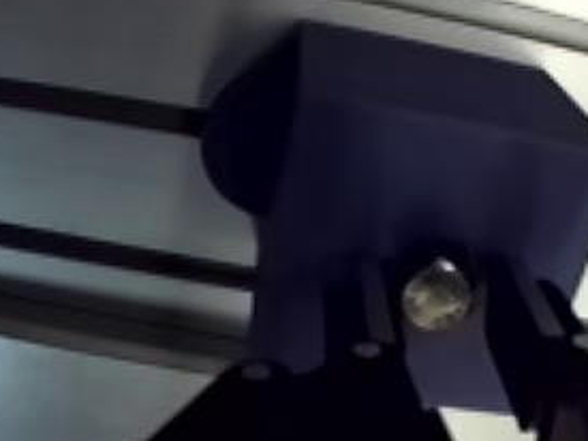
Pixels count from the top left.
whats closer to the camera the point at (520, 225) or the point at (114, 270) The nearer one is the point at (520, 225).
Between the point at (148, 150) and the point at (195, 210), how far is it? My estimate is 0.9 inches.
Report the point-to-point distance between the point at (484, 313) and the point at (193, 249). I'd say 4.2 inches.
